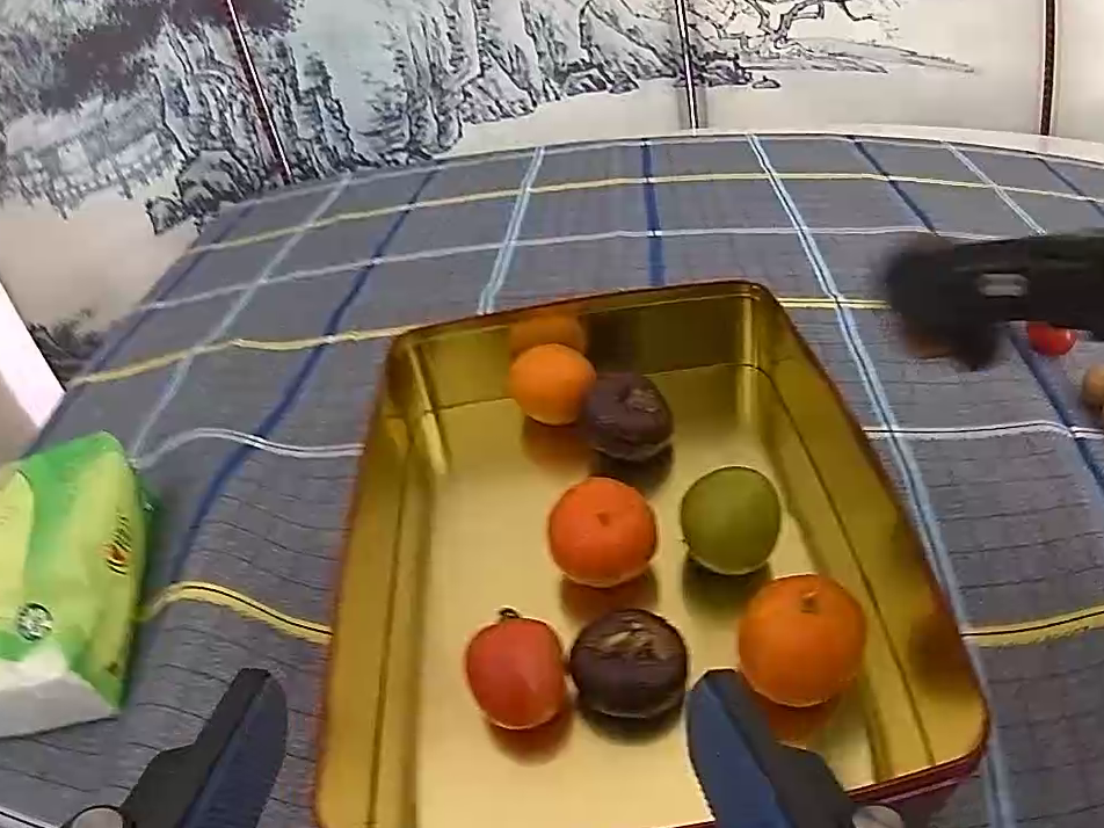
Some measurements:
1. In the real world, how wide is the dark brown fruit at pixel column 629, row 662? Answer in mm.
The dark brown fruit at pixel column 629, row 662: about 37 mm.
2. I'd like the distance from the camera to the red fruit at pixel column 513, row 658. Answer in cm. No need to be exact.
I'd estimate 21 cm.
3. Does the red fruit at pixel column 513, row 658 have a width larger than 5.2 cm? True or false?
False.
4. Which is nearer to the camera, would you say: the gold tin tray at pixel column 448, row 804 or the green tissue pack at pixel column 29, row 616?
The gold tin tray, I think.
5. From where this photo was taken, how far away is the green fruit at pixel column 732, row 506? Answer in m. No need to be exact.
It's 0.23 m away.
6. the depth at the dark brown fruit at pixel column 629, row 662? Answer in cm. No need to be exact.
Close to 21 cm.
